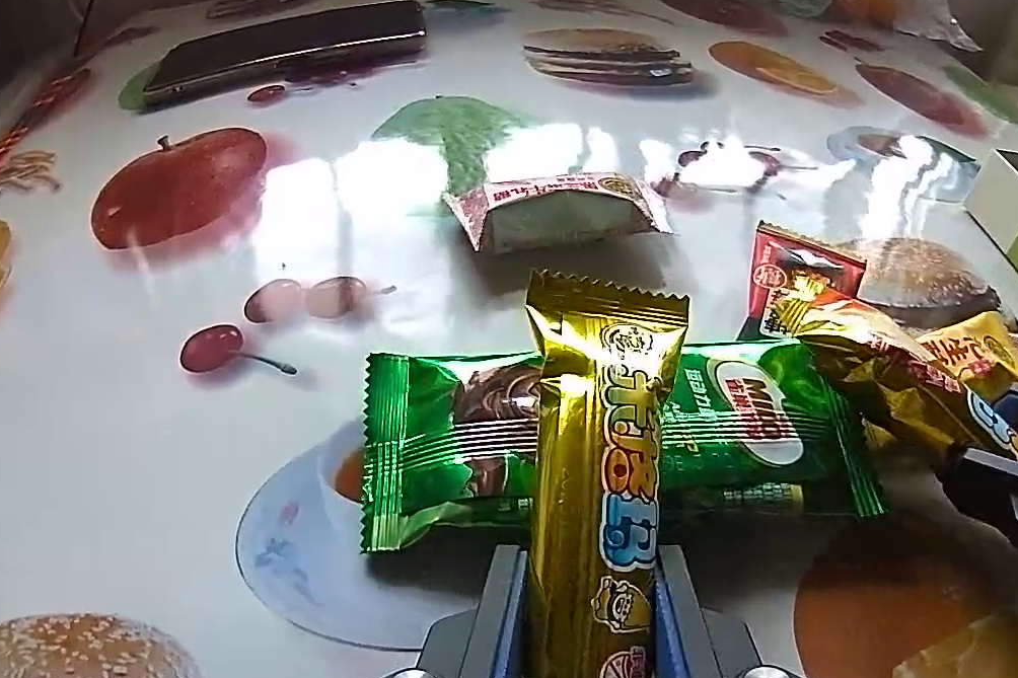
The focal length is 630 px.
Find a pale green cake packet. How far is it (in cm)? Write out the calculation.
Pixel: (555, 214)
Opposite edges: (553, 174), (563, 247)
Span in the image = √((563 − 553)² + (247 − 174)²) = 74 px
Physical span ≈ 2.4 cm
Distance = focal length × physical span ÷ span in the image = 630 × 2.4 ÷ 74 = 20.4 cm
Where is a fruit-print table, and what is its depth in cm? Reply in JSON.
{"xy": [77, 387], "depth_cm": 14.7}
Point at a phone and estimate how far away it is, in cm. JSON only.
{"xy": [291, 47], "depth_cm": 27.0}
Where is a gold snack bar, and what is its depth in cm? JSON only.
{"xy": [595, 437], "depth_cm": 11.2}
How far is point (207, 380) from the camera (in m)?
0.155
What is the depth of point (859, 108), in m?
0.307
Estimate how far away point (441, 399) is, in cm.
14.6
